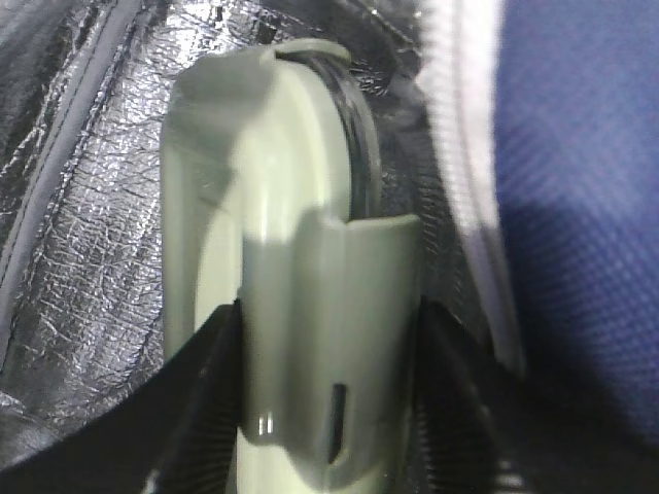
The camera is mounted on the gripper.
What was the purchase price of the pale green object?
The photograph cannot show its price.

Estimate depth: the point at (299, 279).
Approx. 96 mm.

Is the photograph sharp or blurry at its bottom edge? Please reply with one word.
Blurry

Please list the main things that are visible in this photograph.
Pale green object, dark gripper fingers, blue fabric with light trim, shiny dark creased material

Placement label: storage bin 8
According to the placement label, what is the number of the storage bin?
The label specifies storage bin 8.

